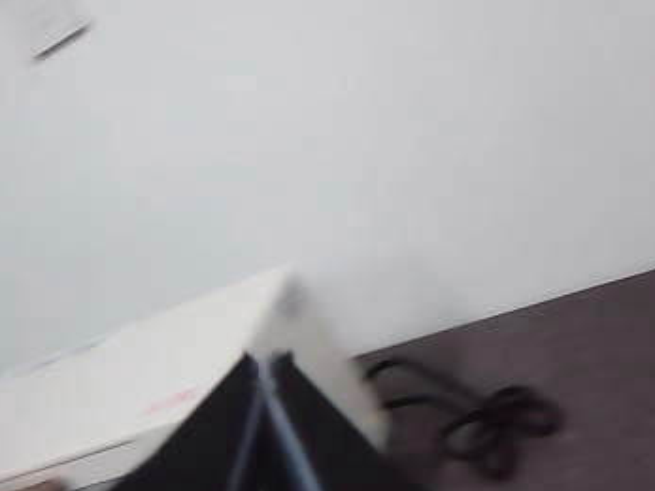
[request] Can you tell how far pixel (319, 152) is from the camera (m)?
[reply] 0.837 metres
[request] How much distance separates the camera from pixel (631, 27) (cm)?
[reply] 71.9 centimetres
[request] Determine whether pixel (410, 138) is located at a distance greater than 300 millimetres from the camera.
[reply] yes
